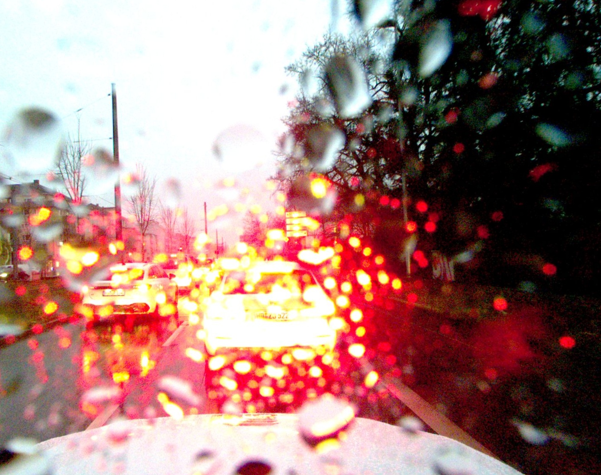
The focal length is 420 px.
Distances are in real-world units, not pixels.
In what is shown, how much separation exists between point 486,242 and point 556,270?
74.6 inches

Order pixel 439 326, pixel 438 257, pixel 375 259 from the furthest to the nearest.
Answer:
1. pixel 375 259
2. pixel 438 257
3. pixel 439 326

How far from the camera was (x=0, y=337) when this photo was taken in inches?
271

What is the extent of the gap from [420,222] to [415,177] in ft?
5.33

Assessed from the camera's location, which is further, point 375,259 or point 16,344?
point 375,259

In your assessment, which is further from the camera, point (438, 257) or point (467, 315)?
point (438, 257)

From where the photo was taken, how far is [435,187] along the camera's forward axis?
514 inches

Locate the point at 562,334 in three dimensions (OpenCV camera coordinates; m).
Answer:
(3.68, 1.40, 6.59)

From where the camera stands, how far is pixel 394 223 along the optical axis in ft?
54.1

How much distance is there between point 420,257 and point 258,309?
11.4 m

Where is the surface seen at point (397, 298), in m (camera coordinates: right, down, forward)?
(2.77, 1.81, 12.92)

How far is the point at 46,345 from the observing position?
6769 mm

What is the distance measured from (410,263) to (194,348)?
33.0 ft

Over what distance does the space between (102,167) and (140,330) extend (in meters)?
7.90

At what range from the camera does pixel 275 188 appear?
31900 mm

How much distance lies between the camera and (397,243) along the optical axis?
662 inches

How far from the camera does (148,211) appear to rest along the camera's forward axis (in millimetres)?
23517

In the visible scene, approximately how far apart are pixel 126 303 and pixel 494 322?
7578 millimetres

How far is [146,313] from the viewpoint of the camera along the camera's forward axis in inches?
367

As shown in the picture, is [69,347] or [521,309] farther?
[69,347]

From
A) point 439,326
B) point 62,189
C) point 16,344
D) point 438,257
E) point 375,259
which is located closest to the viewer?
point 16,344

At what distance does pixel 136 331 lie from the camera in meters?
9.21

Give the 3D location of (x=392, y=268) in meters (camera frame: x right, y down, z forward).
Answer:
(3.73, 1.30, 18.43)
